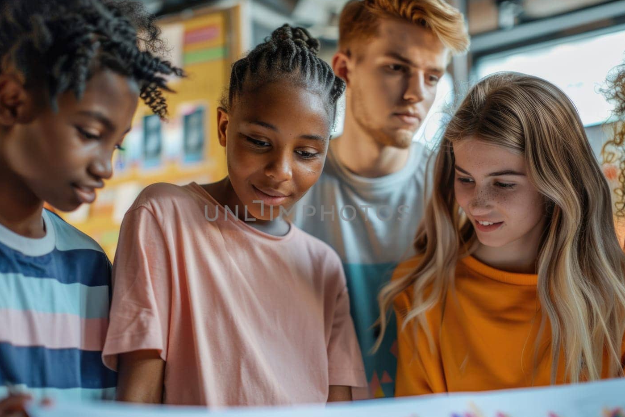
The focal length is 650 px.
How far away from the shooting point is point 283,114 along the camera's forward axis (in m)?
0.89

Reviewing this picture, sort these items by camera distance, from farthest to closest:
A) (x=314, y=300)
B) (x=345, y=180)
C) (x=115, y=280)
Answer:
(x=345, y=180) → (x=314, y=300) → (x=115, y=280)

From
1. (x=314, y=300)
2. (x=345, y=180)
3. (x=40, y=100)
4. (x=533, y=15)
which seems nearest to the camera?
(x=40, y=100)

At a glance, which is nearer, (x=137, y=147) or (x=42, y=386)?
(x=42, y=386)

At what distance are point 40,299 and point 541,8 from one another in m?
2.83

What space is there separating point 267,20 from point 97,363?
217 cm

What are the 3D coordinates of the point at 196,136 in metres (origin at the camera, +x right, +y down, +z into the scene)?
(-0.29, -0.18, 1.60)

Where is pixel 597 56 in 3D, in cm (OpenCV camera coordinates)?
(101, -54, 230)

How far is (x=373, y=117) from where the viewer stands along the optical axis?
126 cm

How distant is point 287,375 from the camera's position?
0.93 m

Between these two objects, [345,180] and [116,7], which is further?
[345,180]

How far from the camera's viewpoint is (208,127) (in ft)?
5.12

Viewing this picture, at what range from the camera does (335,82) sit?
37.6 inches

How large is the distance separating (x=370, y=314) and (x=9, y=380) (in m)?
0.62

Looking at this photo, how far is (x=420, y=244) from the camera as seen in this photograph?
3.94ft

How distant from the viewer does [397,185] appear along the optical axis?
128 centimetres

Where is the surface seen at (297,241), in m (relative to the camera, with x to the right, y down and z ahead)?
(-0.02, 0.05, 1.02)

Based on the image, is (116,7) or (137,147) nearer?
(116,7)

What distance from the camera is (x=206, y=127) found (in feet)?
5.10

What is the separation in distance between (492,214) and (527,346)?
22 centimetres

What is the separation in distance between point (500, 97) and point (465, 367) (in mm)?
444

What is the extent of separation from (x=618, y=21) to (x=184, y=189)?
230cm

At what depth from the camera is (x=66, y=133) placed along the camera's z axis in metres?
0.72
